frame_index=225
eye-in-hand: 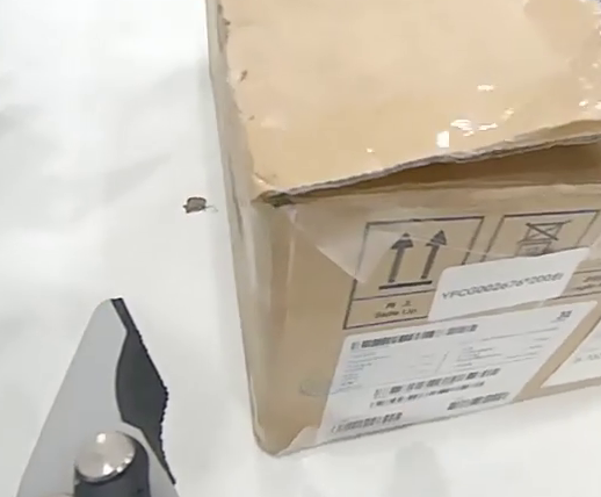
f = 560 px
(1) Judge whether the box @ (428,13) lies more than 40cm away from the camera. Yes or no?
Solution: No
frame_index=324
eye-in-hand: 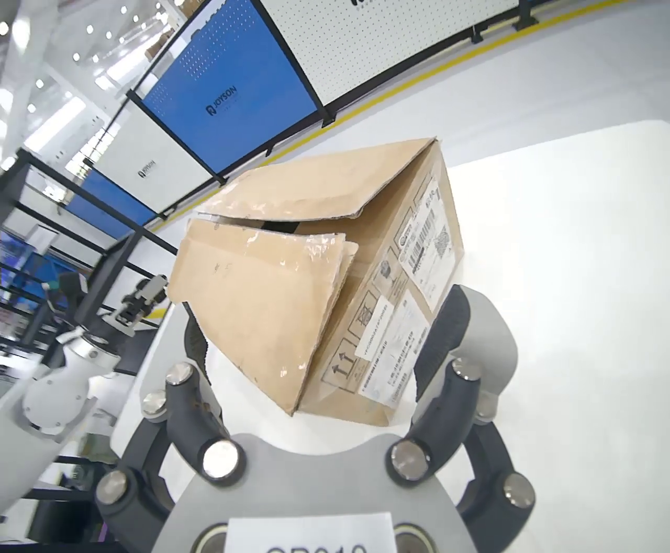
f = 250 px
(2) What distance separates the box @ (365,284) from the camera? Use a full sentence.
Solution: The camera is separated from the box @ (365,284) by 17.9cm.
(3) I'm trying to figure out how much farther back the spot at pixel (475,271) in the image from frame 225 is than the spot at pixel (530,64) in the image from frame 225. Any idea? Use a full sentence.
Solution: The depth of the spot at pixel (475,271) in the image from frame 225 exceeds that of the spot at pixel (530,64) in the image from frame 225 by 2.8cm.
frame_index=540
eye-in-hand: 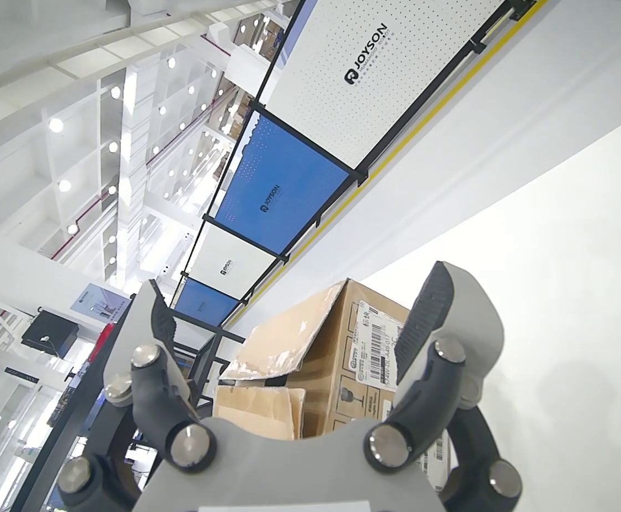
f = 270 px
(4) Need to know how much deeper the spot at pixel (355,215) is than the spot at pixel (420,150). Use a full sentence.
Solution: The camera's distance to the spot at pixel (355,215) is greater than its distance to the spot at pixel (420,150) by 42.1cm.
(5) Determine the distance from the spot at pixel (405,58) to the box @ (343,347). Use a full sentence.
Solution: The estimated distance from the box @ (343,347) to the spot at pixel (405,58) is 223.1cm.
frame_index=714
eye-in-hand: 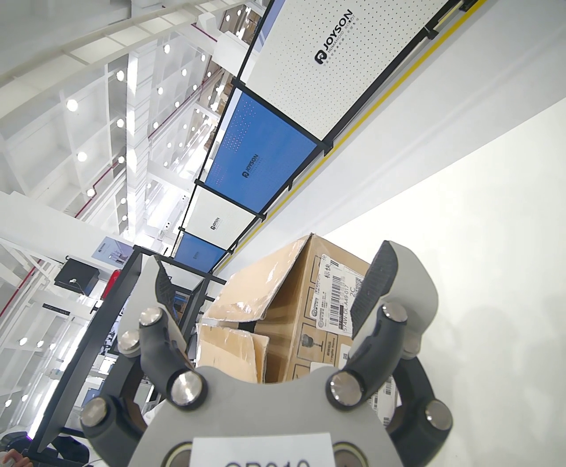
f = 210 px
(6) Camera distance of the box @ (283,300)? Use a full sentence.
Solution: From the lens, the box @ (283,300) is about 25.2cm away.
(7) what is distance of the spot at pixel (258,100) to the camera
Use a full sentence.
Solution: From the viewpoint of this photo, the spot at pixel (258,100) is 199.8cm away.
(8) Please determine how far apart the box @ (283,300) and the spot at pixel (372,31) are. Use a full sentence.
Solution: The box @ (283,300) and the spot at pixel (372,31) are 223.4cm apart.
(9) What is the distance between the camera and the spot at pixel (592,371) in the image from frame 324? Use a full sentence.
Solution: The camera is separated from the spot at pixel (592,371) in the image from frame 324 by 20.2cm.
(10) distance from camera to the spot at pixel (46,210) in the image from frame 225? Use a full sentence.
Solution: As far as I can tell, the spot at pixel (46,210) in the image from frame 225 is 35.1cm from the camera.
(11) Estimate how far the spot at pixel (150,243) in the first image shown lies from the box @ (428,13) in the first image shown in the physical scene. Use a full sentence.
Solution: The straight-line distance between the box @ (428,13) in the first image shown and the spot at pixel (150,243) in the first image shown is 22.5cm.
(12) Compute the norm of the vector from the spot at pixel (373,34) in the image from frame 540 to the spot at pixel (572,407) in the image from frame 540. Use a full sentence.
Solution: Between the spot at pixel (373,34) in the image from frame 540 and the spot at pixel (572,407) in the image from frame 540, the distance is 223.0cm.
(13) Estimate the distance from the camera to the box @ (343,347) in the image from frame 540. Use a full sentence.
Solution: The depth of the box @ (343,347) in the image from frame 540 is 25.9cm.
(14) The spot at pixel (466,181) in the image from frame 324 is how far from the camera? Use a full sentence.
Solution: The depth at the spot at pixel (466,181) in the image from frame 324 is 36.2cm.
